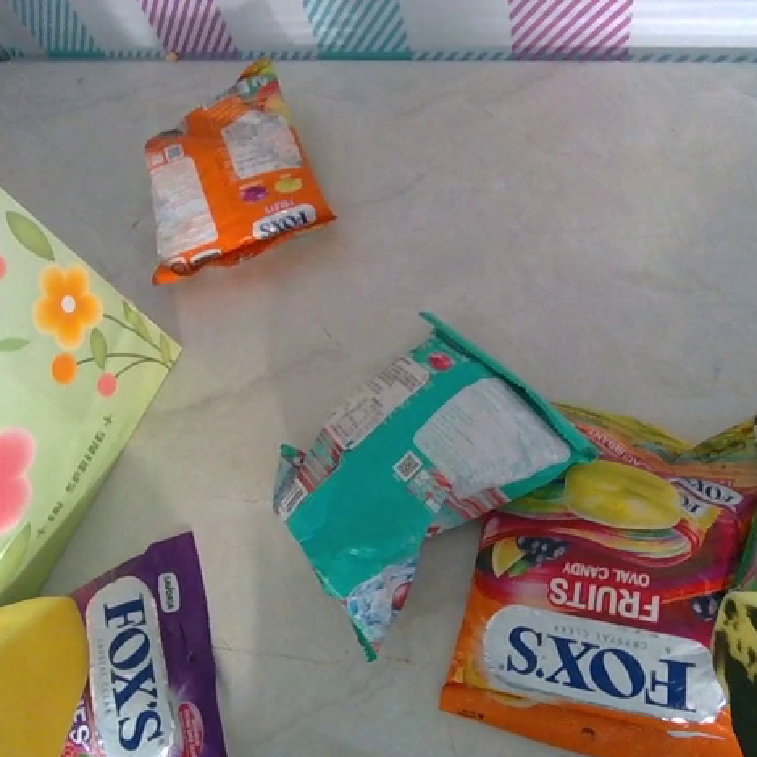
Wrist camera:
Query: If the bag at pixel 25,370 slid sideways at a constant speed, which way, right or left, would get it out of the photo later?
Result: right
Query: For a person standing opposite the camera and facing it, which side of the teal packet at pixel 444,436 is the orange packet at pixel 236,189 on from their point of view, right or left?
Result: right
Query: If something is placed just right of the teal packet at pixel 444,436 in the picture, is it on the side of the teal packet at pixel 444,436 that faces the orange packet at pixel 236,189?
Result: no
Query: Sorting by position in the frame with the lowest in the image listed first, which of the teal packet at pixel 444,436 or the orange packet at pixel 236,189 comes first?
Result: the teal packet
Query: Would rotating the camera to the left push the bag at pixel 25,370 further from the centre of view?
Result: no
